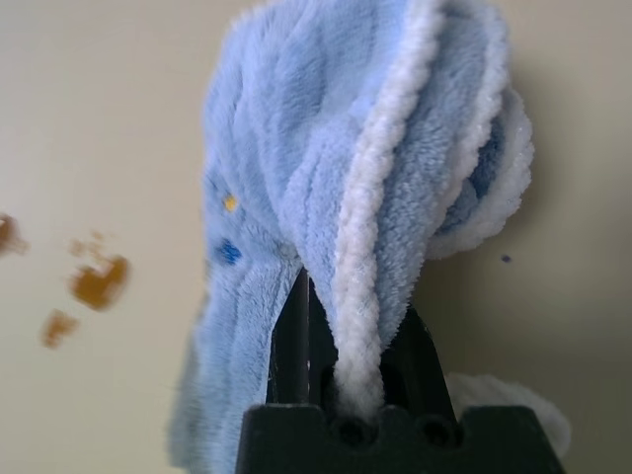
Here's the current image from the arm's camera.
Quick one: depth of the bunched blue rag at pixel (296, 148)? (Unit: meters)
0.105m.

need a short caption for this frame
Gripper holding a light blue cloth

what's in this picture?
A black gripper pinches a fluffy light blue cloth with white edging above a pale surface that has some brown spots on it.

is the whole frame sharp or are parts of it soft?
Parts are soft, with the brown spots on the left looking blurry.

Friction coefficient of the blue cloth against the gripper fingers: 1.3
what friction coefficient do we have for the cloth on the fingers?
The friction coefficient is given as 1.3.

